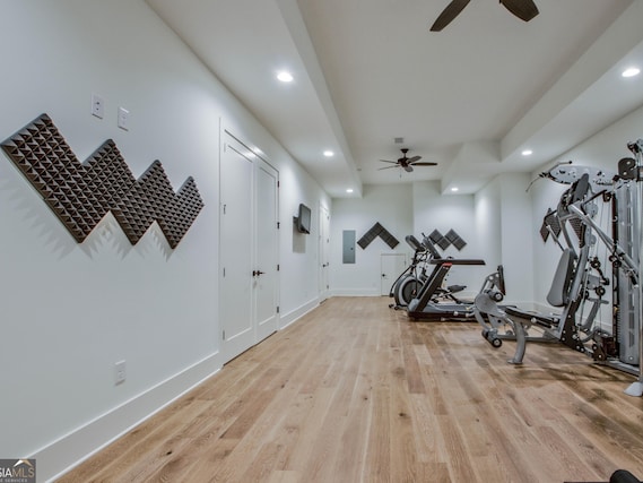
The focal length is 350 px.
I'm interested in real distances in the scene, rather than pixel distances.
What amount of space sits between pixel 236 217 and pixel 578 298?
3453 millimetres

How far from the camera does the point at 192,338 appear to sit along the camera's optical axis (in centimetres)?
285

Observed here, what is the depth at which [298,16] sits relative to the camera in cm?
284

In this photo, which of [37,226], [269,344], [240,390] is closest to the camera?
[37,226]

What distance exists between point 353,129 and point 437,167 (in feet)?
10.8

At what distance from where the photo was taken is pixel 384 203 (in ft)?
32.9

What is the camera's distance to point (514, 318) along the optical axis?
3511 mm

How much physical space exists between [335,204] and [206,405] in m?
8.16

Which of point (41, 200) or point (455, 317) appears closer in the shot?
point (41, 200)

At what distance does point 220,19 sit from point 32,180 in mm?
1712

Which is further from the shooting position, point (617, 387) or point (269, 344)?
point (269, 344)

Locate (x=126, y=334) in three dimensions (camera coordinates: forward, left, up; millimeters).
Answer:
(2119, 1183, -561)

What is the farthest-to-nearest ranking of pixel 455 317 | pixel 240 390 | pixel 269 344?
pixel 455 317 > pixel 269 344 > pixel 240 390

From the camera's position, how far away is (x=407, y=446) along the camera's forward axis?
1907 mm

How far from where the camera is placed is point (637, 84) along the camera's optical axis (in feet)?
10.9

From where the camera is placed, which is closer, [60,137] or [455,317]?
[60,137]

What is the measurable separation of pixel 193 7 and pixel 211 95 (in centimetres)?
87

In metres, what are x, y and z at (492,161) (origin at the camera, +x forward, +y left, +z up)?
(6.37, -3.15, 1.48)

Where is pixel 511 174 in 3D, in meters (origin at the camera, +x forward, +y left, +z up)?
(7.01, -3.85, 1.35)

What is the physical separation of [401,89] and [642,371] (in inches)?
145

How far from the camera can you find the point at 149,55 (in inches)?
94.0

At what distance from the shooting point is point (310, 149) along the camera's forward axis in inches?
219

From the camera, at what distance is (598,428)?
2100 millimetres
